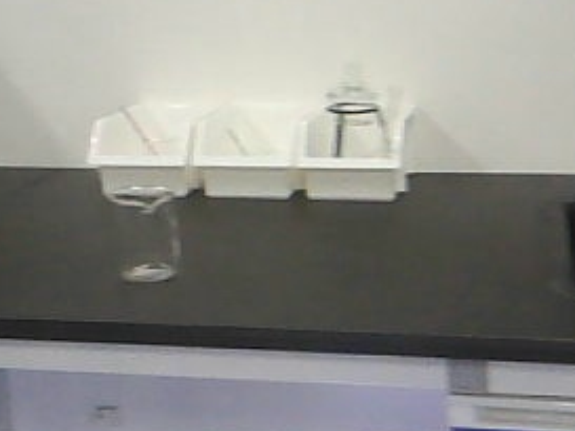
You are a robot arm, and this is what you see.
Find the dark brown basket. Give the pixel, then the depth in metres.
Can't see any dark brown basket
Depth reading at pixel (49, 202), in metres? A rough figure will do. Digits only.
1.5
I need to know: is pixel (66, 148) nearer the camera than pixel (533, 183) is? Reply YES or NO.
NO
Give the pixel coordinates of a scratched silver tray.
No scratched silver tray visible
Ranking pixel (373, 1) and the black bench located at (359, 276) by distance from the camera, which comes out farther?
pixel (373, 1)
